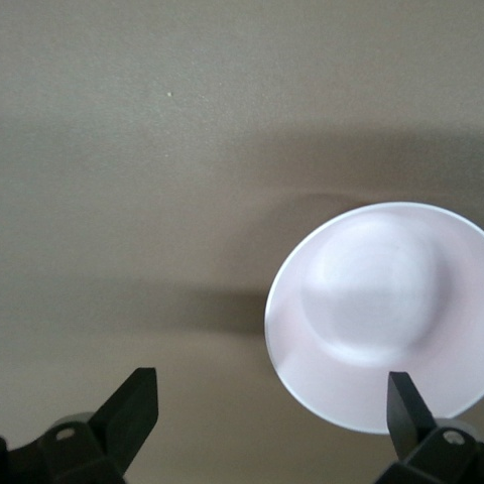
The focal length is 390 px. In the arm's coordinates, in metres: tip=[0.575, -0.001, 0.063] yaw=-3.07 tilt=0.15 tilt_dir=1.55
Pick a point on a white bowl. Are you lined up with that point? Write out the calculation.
White bowl: pixel (398, 286)
Going straight down, the gripper lands at: (277, 361)
Error right in the picture ~ 0.068 m
Error up in the picture ~ 0.022 m
Picture right, in the arm's axes = (cos(yaw), sin(yaw)) = (cos(-3.07), sin(-3.07)) = (-0.997, -0.072)
Picture up, in the arm's axes = (-sin(yaw), cos(yaw)) = (0.072, -0.997)
Move = error right * picture right + error up * picture up = 0.068 * (-0.997, -0.072) + 0.022 * (0.072, -0.997) = (-0.066, -0.027) m
Goal = tip + move = (0.575, -0.001) + (-0.066, -0.027) = (0.509, -0.028) m
Length of the move = sqrt((-0.066)**2 + (-0.027)**2) = 0.071 m
Lined up (within 0.02 m)? 0.071 >= 0.02, so no
